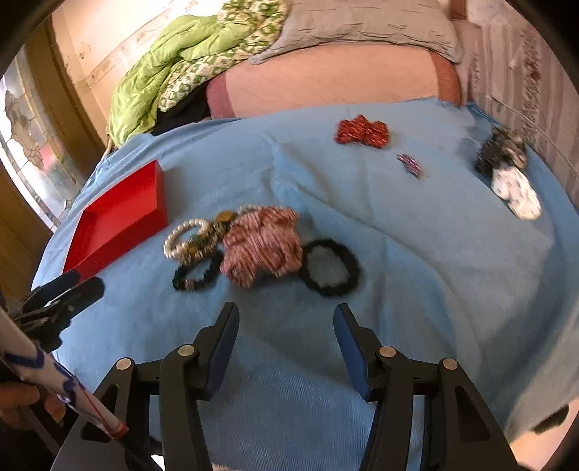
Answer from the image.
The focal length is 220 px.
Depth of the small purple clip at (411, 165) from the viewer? Somewhere near 0.253 metres.
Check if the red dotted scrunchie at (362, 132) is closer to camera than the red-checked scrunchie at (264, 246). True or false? false
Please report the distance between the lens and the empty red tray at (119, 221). It's 0.339 metres away.
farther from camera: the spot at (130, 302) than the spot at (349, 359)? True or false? true
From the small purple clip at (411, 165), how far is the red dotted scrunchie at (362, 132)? Roughly 0.095 metres.
